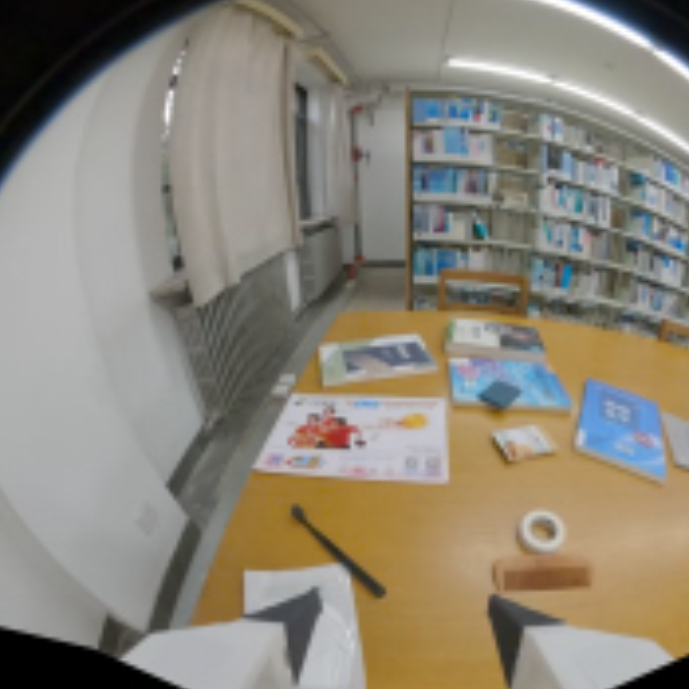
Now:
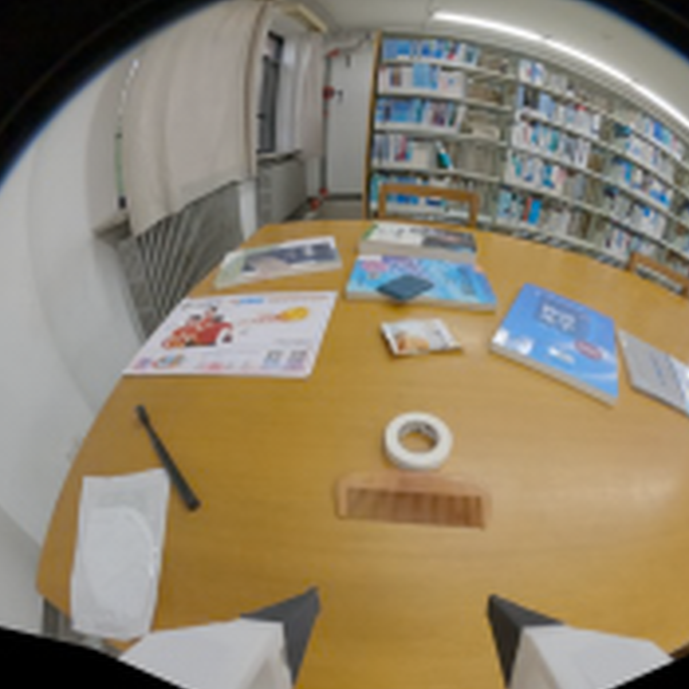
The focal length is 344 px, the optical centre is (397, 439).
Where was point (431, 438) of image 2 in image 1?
[550, 529]
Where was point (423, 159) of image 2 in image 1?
[460, 230]
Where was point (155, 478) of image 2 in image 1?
[333, 572]
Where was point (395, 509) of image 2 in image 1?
[536, 582]
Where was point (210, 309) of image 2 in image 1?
[328, 408]
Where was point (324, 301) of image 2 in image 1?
[436, 408]
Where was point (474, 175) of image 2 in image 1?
[508, 243]
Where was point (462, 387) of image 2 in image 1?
[562, 485]
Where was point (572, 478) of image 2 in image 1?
[641, 545]
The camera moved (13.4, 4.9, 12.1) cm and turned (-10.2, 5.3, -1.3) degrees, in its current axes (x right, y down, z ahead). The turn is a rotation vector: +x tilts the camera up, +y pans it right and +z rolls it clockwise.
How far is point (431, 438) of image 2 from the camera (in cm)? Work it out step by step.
Same point in image 1: (550, 529)
Lens distortion: too large to triangulate
Estimated depth ≈ 35.5 cm
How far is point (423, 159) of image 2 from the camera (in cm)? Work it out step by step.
Same point in image 1: (460, 230)
Lens distortion: too large to triangulate
Estimated depth ≈ 174.9 cm
